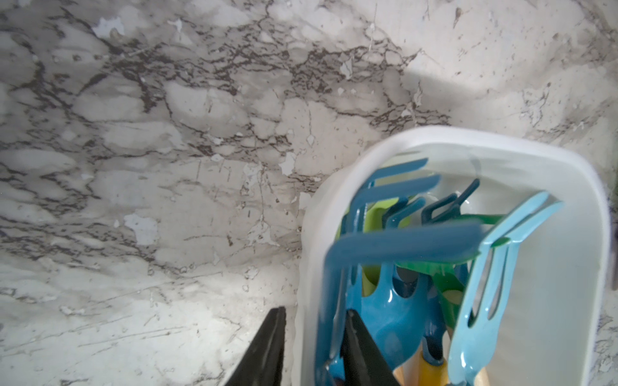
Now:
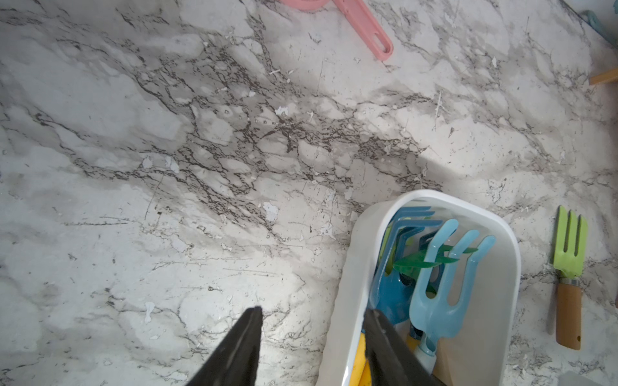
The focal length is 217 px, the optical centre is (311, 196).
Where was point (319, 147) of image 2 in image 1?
[211, 89]
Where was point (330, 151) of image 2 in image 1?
[236, 92]
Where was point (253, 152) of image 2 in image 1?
[71, 127]
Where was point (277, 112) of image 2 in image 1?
[99, 32]
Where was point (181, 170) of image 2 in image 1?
out of view
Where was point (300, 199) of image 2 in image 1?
[196, 194]
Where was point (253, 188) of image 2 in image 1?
[93, 196]
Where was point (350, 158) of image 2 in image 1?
[279, 100]
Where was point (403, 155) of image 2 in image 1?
[376, 76]
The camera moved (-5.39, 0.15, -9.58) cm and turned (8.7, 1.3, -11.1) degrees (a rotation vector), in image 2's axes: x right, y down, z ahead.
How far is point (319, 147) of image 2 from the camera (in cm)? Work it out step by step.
Match in image 1: (211, 89)
Lens distortion: small, but non-square pixels can throw off triangulation
Depth ≈ 21.6 cm
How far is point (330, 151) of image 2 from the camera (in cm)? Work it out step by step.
Match in image 1: (236, 92)
Lens distortion: small, but non-square pixels can throw off triangulation
Depth ≈ 22.0 cm
